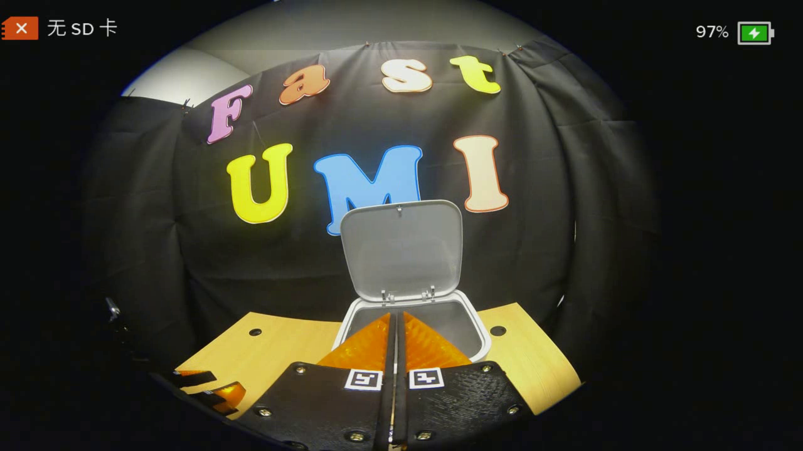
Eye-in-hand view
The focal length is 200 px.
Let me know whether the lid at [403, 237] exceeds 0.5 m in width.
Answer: nope
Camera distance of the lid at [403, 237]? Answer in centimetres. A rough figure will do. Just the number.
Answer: 31
